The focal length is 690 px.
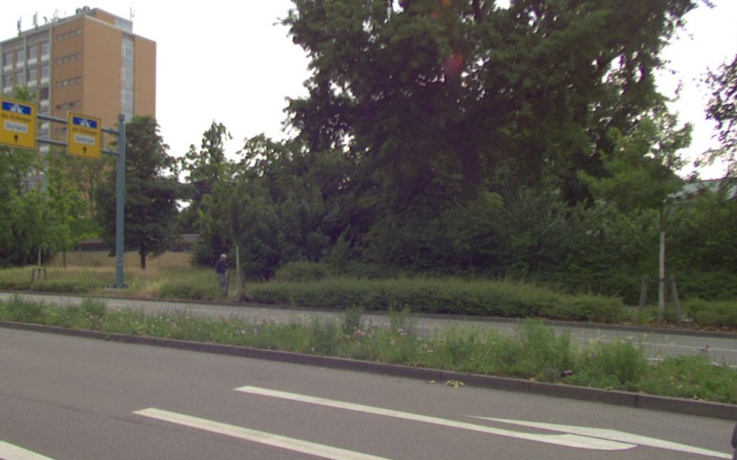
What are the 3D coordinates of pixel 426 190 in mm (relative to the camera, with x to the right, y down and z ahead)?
(3087, -2106, 39098)

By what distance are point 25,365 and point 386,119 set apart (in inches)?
856

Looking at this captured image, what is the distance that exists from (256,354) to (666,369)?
16.2 ft

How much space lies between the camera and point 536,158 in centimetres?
3235

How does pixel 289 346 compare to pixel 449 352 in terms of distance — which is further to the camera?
pixel 289 346

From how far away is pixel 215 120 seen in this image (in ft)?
163

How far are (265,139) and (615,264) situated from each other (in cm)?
2470

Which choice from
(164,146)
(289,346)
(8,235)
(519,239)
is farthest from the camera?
(8,235)

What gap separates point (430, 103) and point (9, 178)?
148ft

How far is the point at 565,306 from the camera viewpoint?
18.5m

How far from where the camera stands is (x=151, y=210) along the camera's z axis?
46033mm

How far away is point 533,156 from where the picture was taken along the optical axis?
3468 centimetres

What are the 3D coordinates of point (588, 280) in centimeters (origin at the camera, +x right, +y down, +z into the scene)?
(710, 165, 2426)

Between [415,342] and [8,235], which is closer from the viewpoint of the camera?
[415,342]

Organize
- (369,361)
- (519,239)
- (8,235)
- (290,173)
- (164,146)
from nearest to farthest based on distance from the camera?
(369,361) < (519,239) < (290,173) < (164,146) < (8,235)

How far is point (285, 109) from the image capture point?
30.2m

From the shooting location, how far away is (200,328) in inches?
466

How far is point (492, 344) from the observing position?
359 inches

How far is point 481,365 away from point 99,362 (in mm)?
5053

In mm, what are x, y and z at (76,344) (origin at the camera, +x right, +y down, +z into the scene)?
(-4817, 1844, 10851)

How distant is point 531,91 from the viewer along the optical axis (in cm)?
2526

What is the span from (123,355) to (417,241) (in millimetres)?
19731

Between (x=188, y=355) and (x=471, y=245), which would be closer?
(x=188, y=355)
